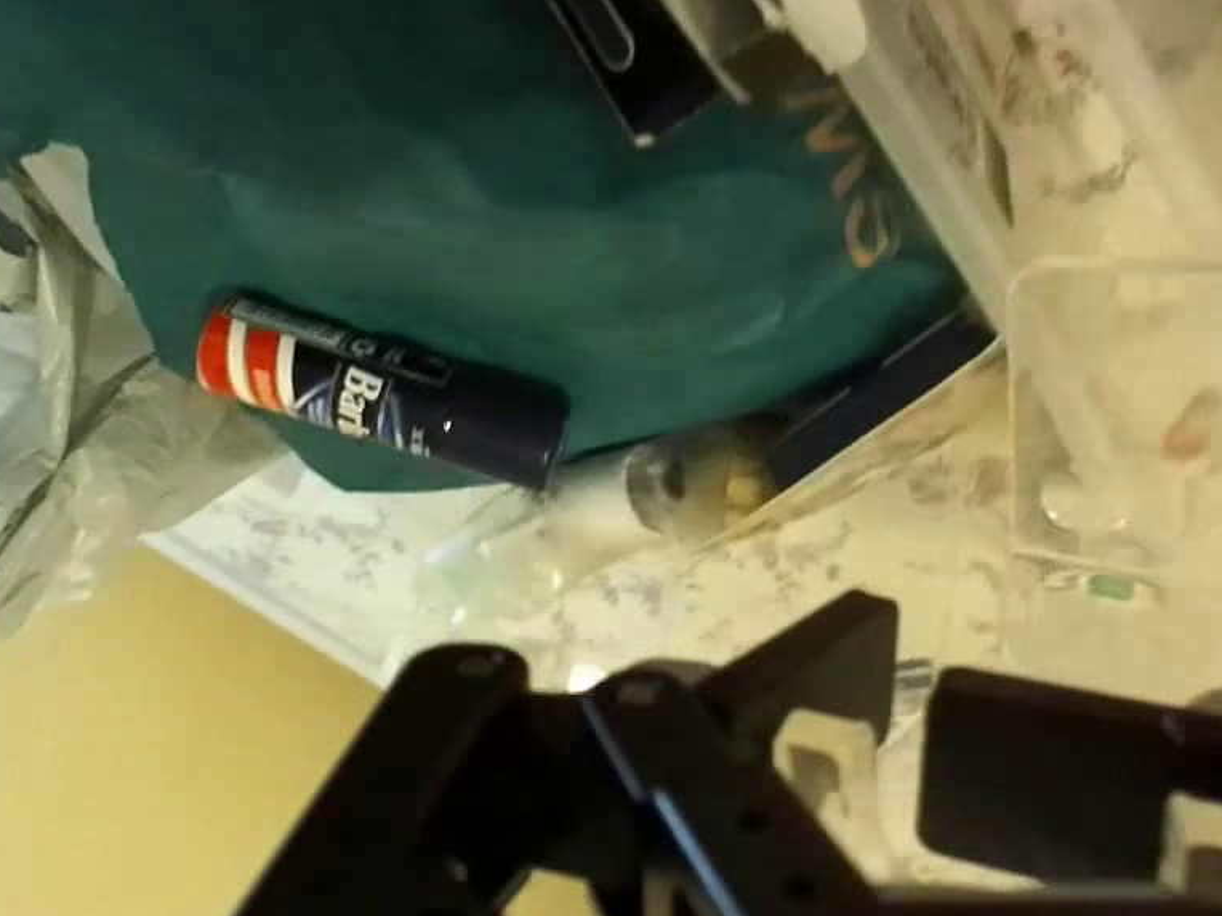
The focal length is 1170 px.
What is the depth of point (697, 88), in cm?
34.2
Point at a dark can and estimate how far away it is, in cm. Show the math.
Location: (393, 393)
Edges: (199, 340), (559, 443)
Size in pixels = sqrt((559 - 199)**2 + (443 - 340)**2) = 374 px
True size ~ 12.6 cm
Distance from the camera = focal length * true size / size in pixels = 1170 * 12.6 / 374 = 39.4 cm
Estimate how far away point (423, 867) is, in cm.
9.7
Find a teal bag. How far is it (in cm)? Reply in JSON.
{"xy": [519, 266], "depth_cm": 35.2}
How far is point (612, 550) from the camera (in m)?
0.457
